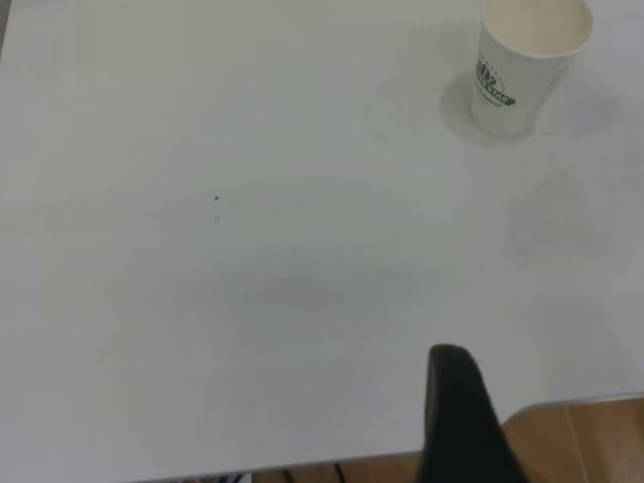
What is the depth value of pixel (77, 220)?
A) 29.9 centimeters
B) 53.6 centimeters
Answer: B)
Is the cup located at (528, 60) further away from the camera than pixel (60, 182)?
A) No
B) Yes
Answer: A)
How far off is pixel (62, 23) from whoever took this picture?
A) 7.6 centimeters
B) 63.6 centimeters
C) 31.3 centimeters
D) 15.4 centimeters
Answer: B)
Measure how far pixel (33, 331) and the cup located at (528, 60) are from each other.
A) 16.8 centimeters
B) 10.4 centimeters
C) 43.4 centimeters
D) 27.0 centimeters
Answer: C)
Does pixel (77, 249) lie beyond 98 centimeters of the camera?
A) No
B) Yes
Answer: A)
